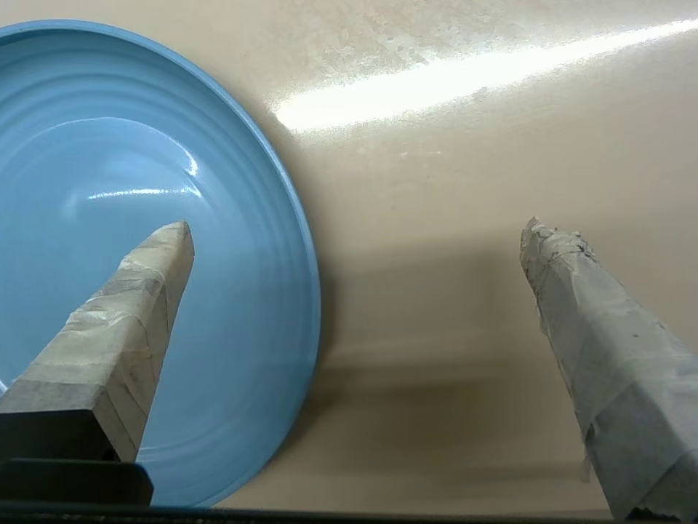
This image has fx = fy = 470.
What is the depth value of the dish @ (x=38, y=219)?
around 7.9 inches
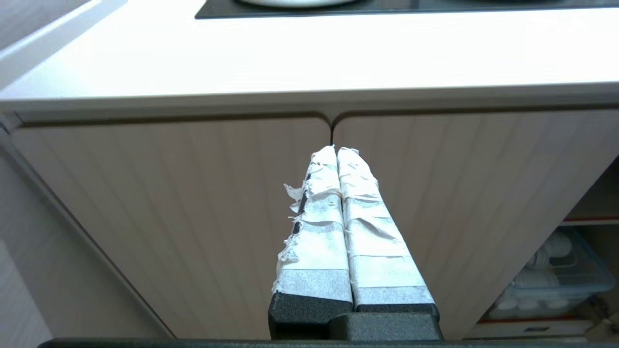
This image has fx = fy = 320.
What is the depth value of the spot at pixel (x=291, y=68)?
around 15.9 inches
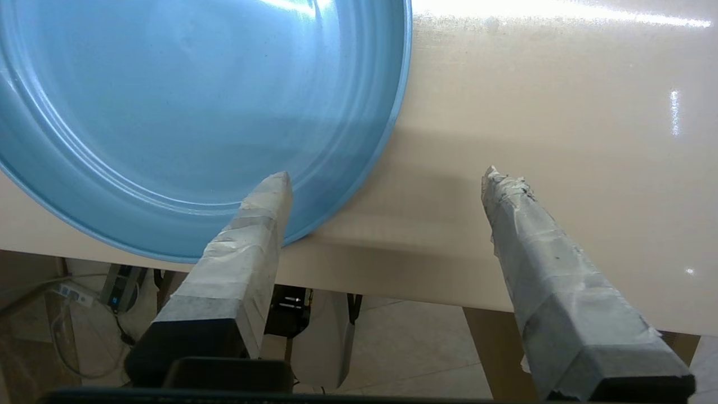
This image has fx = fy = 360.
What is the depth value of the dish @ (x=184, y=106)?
around 7.1 inches
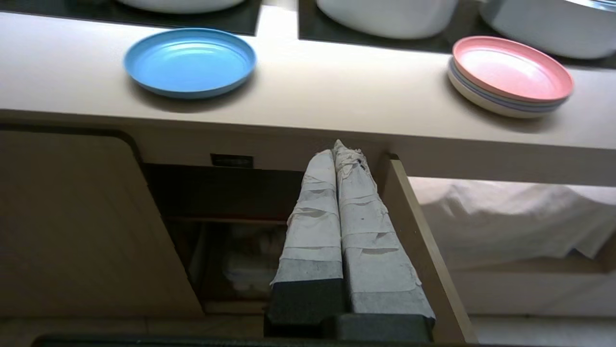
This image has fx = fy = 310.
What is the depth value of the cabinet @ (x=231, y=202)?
around 33.8 inches
